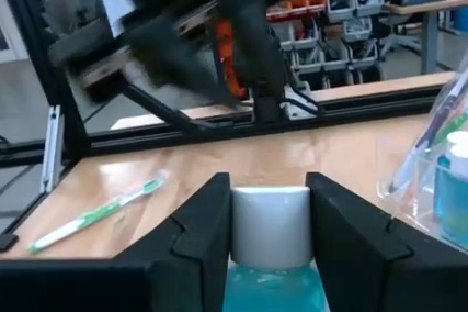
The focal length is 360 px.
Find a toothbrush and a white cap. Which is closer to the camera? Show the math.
Toothbrush: pixel (151, 185), depth ≈ 52.3 cm
White cap: pixel (271, 223), depth ≈ 9.4 cm
Compare the depths: 9.4 < 52.3
Answer: white cap
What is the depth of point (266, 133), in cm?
61.5
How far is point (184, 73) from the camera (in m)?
0.214
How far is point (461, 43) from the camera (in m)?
3.426
